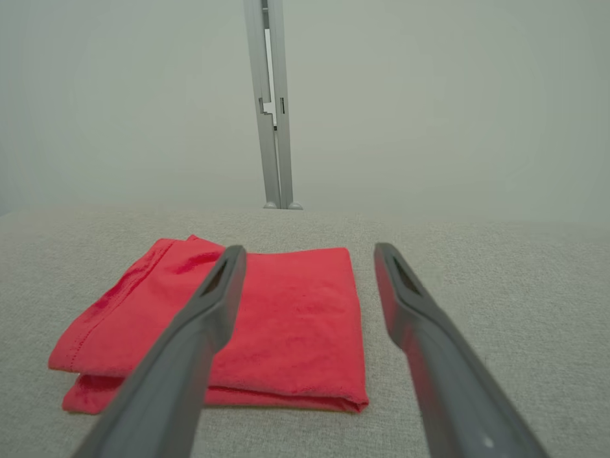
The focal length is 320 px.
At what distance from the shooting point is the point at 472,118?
2.278ft

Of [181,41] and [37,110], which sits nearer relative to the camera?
[181,41]

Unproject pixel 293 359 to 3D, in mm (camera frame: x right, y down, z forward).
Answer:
(-8, 90, 222)

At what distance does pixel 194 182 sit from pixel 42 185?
1.723 ft

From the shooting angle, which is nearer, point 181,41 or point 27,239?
point 27,239

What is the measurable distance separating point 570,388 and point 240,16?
79.4 centimetres

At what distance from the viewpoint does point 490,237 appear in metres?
0.41

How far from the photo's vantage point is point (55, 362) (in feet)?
0.70

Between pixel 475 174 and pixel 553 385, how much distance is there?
615 millimetres

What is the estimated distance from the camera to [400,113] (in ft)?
2.34

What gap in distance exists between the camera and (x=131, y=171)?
2.933 ft

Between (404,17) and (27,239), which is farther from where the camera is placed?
(404,17)

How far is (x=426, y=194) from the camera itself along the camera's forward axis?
31.18 inches

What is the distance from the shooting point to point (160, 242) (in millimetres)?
343

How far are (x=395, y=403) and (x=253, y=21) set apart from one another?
74.5 cm

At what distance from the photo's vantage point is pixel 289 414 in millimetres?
215

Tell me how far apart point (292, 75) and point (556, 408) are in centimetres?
70.9

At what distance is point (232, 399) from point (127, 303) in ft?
0.40

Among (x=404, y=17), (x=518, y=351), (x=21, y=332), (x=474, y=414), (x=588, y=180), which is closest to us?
(x=474, y=414)

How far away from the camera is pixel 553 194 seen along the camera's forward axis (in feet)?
2.43

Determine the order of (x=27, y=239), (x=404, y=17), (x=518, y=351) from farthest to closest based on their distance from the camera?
1. (x=404, y=17)
2. (x=27, y=239)
3. (x=518, y=351)

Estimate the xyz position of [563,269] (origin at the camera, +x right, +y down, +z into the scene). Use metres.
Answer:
(0.279, 0.044, 0.347)

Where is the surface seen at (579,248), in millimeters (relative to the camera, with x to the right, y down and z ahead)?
(331, 24, 386)
